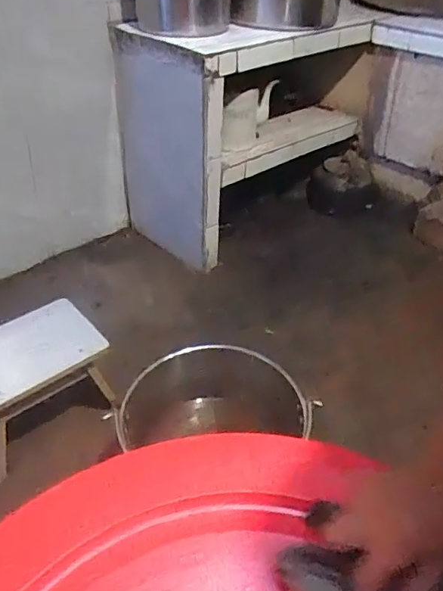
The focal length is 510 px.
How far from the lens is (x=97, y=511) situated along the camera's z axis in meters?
0.53

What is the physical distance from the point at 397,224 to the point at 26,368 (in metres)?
1.57

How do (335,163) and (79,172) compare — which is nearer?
(79,172)

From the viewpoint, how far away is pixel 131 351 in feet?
4.56

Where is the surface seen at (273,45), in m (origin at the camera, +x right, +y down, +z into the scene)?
(0.155, -0.747, 1.461)

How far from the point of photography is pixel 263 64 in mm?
1490

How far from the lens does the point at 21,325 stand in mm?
1196

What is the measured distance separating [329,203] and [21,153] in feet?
3.97

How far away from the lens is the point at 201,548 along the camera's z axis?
20.11 inches

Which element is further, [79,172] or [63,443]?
[79,172]

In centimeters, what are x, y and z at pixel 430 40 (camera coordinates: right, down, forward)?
(77.6, -94.5, 179.2)

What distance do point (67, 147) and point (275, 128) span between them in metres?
0.76

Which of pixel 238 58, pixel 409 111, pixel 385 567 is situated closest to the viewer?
pixel 385 567

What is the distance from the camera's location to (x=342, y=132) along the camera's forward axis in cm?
199.3

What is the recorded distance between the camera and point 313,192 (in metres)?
2.11

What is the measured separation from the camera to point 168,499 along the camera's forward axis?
0.55 metres

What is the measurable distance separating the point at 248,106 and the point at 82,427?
1082mm

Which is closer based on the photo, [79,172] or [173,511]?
[173,511]

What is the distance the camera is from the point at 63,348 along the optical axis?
1.16 metres

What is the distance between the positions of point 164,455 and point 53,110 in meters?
1.38

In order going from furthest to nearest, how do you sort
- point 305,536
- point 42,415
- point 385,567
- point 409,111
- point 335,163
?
1. point 335,163
2. point 409,111
3. point 42,415
4. point 305,536
5. point 385,567

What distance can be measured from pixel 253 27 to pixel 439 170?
854mm

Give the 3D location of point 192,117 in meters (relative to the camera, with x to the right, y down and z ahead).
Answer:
(-0.091, -0.559, 1.560)
